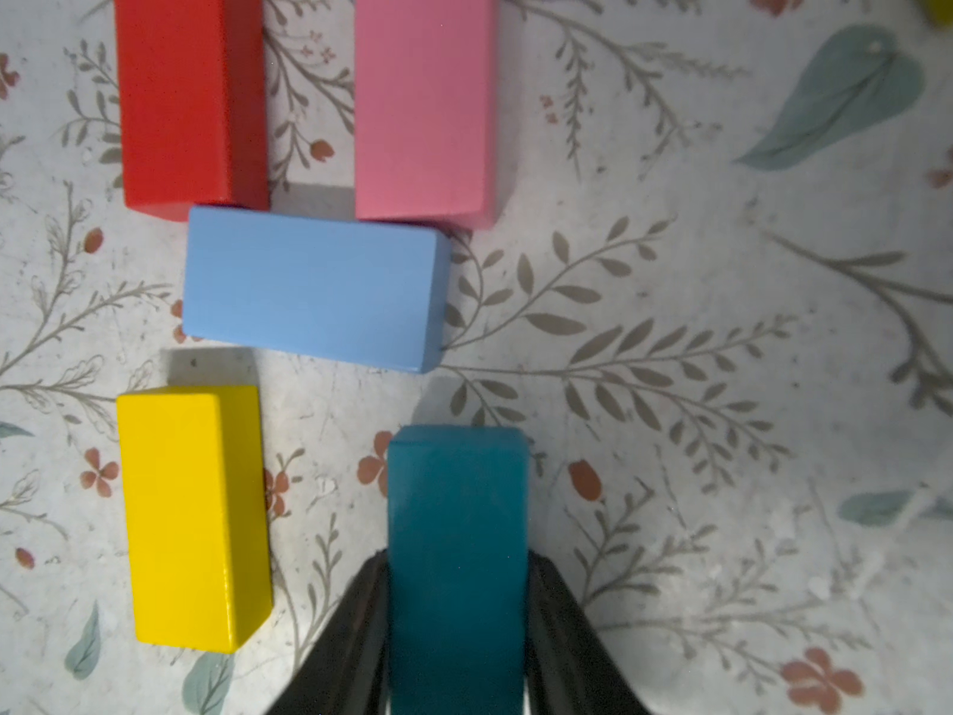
Operator: to point at the yellow block at x=193, y=516 how must the gripper move in left right and up down
Measure in centimetres.
Robot: Go 6.6cm left and 1.0cm up.
Operator: Looking at the image, does the red block at x=186, y=105 sit to the right of the end effector?
Robot: No.
Operator: Identify the one nearer the gripper fingertips: the light blue block at x=310, y=288 or the teal block at x=454, y=490.
Robot: The teal block.
Operator: What's the range from the camera to the red block at x=186, y=105, in centimetres?
Robot: Somewhere near 9.2cm.
Operator: The pink block at x=423, y=105 — how much sideways and how much up or down to line up, in centimetres?
Robot: Shift 0.9cm left and 9.3cm up.
Operator: Homework: given the wrist camera view, must the robot's hand move up or down to point directly at the red block at x=186, y=105?
Robot: I'd say up.
